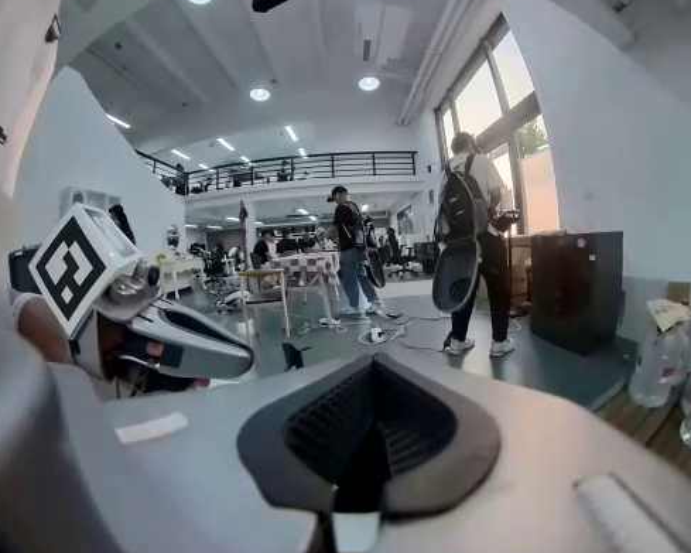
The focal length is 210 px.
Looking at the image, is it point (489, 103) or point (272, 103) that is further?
point (272, 103)

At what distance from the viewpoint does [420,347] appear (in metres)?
1.668

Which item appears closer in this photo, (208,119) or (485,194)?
(485,194)

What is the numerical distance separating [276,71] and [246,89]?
1249mm

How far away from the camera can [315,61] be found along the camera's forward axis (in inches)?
156.14

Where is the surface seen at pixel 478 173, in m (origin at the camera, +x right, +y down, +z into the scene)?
(0.866, -0.667, 1.132)

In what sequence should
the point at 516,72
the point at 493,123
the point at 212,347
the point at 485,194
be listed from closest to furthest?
the point at 212,347 → the point at 485,194 → the point at 516,72 → the point at 493,123

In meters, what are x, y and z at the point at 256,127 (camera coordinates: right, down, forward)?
(-2.978, -4.591, 5.667)

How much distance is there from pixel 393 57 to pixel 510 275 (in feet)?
17.976

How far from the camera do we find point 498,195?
1098 mm

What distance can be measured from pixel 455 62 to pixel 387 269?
5.018 metres

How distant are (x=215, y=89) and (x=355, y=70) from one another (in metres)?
4.345

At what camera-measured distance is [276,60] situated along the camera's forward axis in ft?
12.663

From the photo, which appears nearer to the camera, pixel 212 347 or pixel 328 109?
pixel 212 347

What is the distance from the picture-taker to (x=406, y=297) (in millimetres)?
3123

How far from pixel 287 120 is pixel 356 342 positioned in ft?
22.251

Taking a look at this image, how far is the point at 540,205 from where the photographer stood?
2.111 m

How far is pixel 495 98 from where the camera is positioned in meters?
2.437

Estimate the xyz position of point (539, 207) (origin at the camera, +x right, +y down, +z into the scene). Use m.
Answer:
(2.668, -0.896, 2.146)

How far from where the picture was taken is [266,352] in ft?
6.030

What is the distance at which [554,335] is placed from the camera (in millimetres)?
1196

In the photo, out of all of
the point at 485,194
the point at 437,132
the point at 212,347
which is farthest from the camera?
the point at 437,132

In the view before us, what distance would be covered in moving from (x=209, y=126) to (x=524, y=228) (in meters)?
9.037
